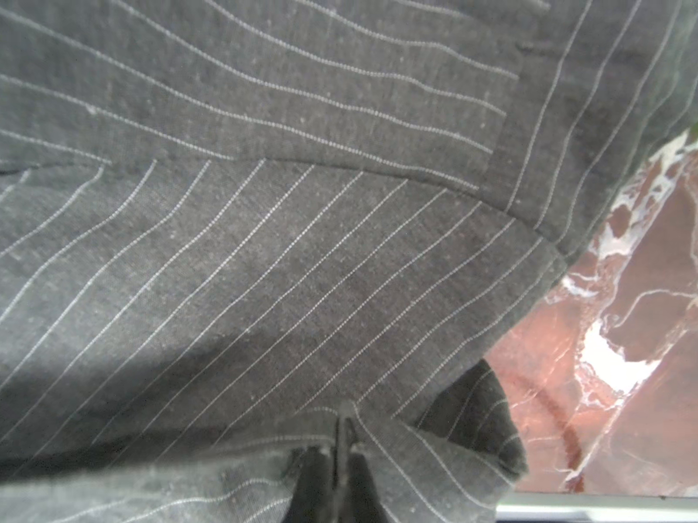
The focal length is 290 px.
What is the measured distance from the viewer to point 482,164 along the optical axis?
0.369ft

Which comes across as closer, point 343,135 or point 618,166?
point 343,135

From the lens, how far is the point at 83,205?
0.275ft

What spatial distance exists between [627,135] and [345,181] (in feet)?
0.353

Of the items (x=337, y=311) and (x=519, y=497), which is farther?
(x=519, y=497)

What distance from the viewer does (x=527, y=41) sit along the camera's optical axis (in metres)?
0.107

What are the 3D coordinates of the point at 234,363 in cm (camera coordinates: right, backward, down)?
(-4.3, -10.7, 3.5)

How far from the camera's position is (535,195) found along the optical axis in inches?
4.54

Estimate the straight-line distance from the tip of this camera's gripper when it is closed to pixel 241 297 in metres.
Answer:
0.051

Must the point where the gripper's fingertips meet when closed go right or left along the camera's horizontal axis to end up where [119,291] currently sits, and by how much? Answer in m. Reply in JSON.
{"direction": "left", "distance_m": 0.066}

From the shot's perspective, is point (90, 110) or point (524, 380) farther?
point (524, 380)

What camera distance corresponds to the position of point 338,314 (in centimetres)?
11.0

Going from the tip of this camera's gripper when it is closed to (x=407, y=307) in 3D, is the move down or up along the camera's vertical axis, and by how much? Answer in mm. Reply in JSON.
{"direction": "up", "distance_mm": 35}

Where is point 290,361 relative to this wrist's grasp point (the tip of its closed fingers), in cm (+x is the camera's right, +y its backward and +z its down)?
(-1.5, -1.5, -1.6)

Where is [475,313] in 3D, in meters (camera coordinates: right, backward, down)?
(0.047, -0.113, 0.018)

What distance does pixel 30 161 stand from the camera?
79mm

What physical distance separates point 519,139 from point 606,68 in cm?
3.6

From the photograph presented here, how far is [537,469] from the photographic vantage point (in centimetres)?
18.0

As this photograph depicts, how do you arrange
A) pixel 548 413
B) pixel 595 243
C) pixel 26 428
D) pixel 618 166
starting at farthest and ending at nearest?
pixel 548 413
pixel 595 243
pixel 618 166
pixel 26 428

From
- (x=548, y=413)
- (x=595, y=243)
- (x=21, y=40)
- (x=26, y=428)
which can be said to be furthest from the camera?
(x=548, y=413)

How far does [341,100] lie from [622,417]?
9.16 inches

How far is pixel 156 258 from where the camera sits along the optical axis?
0.091 metres

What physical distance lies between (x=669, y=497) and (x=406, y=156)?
12.10 inches

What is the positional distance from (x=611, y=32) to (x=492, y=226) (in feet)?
0.233

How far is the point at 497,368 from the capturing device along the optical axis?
0.151 metres

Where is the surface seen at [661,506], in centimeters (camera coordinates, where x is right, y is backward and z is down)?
(21.9, -22.1, 16.1)

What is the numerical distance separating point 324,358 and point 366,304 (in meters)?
0.024
